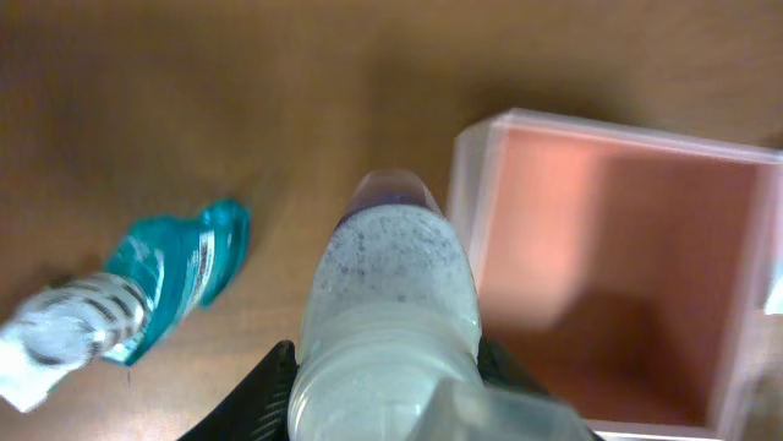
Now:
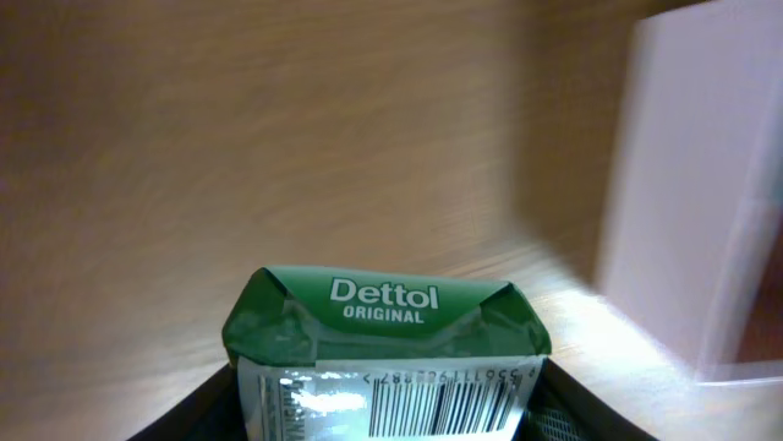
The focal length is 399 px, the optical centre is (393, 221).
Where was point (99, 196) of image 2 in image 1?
[50, 193]
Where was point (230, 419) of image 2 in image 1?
on the gripper
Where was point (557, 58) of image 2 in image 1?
[416, 143]
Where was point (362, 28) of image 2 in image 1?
[267, 103]
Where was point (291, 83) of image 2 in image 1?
[209, 133]
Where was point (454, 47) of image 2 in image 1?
[335, 124]
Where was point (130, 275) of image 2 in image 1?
[58, 258]
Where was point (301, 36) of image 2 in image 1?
[221, 102]
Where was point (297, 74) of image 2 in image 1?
[214, 127]
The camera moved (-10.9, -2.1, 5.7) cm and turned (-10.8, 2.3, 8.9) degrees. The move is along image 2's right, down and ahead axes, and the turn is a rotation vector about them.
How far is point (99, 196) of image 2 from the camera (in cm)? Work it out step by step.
Same point in image 1: (50, 193)
Lens distortion: small
Without the rotation = (50, 193) rotated by (10.8, -2.3, -8.9) degrees = (8, 172)
Parallax in x = 8 - 99 = -91 px
Pixels from centre = 8 - 393 = -385 px
Depth = (focal length * move right - pixels from centre * move ahead) / parallax = (399 * (-10.9) - (-385) * 5.7) / (-91) = (-4349.1 - (-2194.5)) / (-91) = -2154.6 / (-91) = 23.7 cm
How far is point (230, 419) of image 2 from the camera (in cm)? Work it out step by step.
Same point in image 1: it moves with the camera, so can't triangulate
Estimated depth: about 7.0 cm
